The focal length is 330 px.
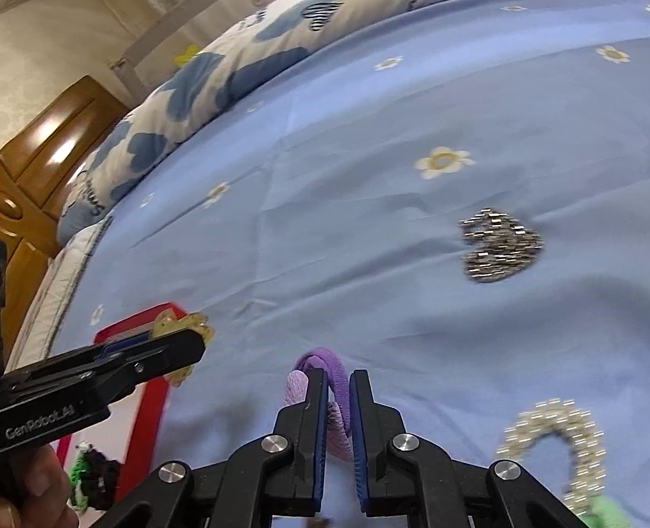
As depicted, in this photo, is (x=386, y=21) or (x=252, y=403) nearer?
(x=252, y=403)

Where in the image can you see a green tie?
(618, 527)

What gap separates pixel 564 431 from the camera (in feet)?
0.338

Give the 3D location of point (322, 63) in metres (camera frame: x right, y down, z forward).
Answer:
(-0.009, -0.436, 0.628)

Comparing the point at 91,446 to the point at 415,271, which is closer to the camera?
the point at 415,271

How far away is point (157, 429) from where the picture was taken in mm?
244

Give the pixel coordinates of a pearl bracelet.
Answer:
(556, 434)

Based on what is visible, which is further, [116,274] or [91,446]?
[116,274]

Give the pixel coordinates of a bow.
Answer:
[343,390]

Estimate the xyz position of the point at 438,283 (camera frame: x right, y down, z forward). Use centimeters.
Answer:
(7.1, 1.2, 20.1)

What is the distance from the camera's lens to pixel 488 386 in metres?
0.145

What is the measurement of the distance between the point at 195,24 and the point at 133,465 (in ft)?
5.605

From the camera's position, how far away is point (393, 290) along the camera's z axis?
0.708 ft

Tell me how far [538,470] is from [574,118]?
28.2 cm

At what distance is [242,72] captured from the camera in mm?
712

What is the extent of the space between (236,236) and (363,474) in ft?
1.076

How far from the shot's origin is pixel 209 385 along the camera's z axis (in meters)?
0.251

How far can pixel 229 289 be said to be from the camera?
12.37 inches

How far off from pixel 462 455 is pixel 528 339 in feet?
0.224

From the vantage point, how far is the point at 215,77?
2.413 feet
